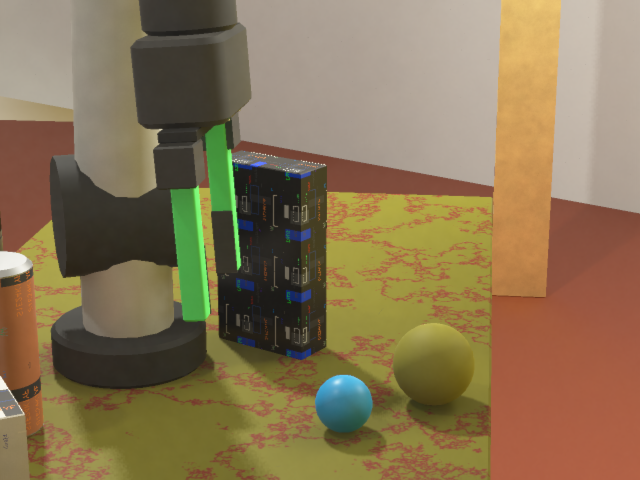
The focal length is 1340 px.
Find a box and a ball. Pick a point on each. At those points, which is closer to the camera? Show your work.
Box: pixel (277, 257), depth ≈ 112.3 cm
Ball: pixel (343, 403), depth ≈ 97.9 cm
Compare the depths: 97.9 < 112.3
Closer to the camera: ball
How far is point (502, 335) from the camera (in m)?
3.218
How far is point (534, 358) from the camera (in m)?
3.080
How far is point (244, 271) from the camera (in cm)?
114.8
